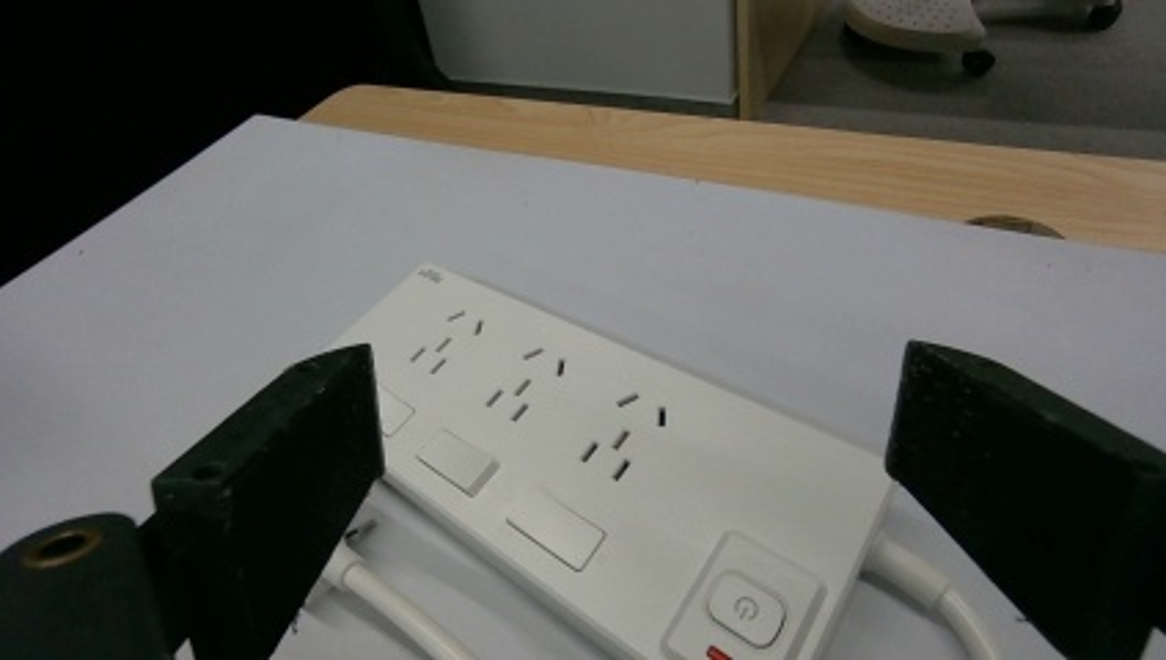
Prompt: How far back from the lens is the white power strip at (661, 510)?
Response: The distance between the lens and the white power strip at (661, 510) is 17.7 centimeters.

